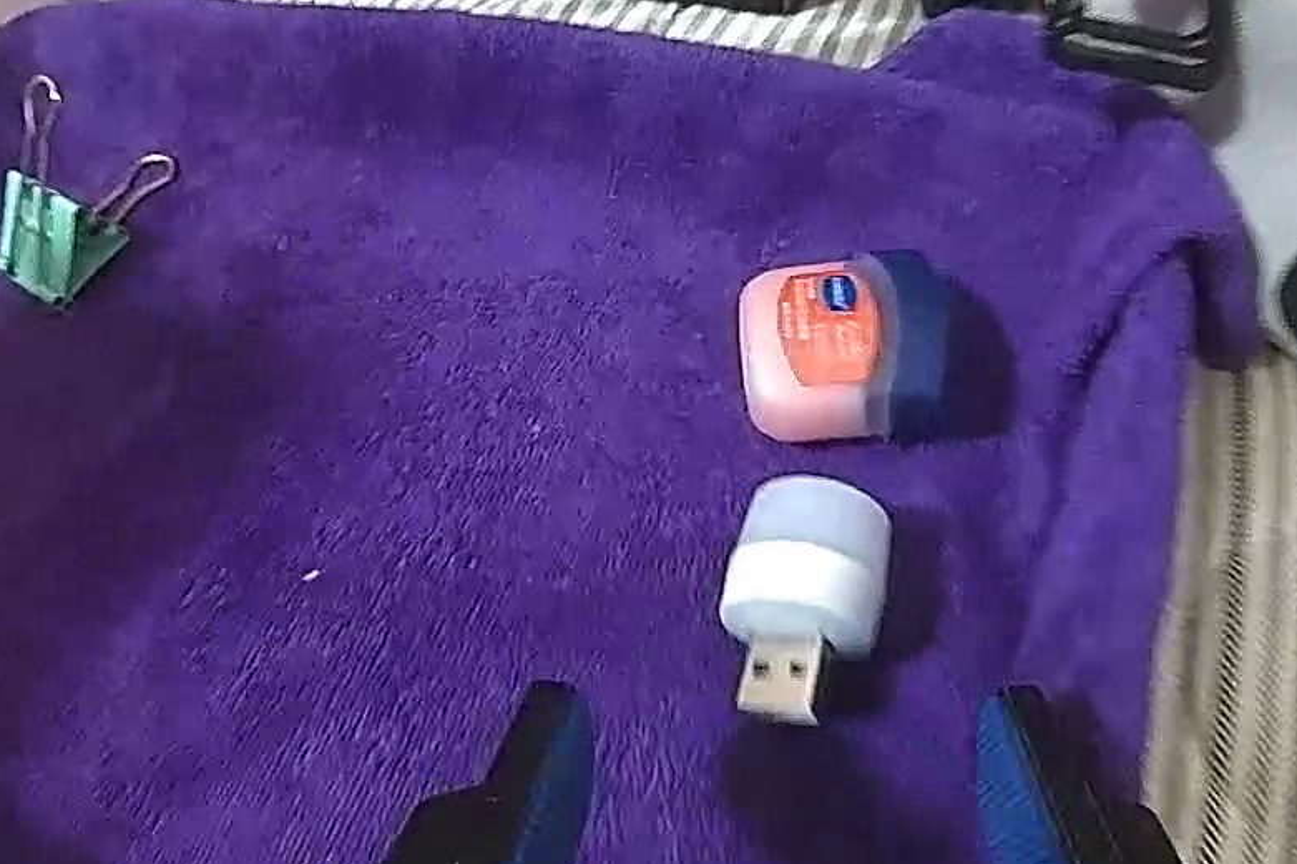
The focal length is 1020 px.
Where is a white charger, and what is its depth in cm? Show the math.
Pixel: (814, 545)
Edge pixels: (778, 718), (826, 477)
Span in pixels = √((826 − 778)² + (718 − 477)²) = 246 px
Physical span ≈ 3.6 cm
Distance from the camera = focal length × physical span / span in pixels = 1020 × 3.6 / 246 = 14.9 cm
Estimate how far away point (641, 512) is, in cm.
17.4
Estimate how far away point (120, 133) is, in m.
0.232
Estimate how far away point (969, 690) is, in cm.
15.5
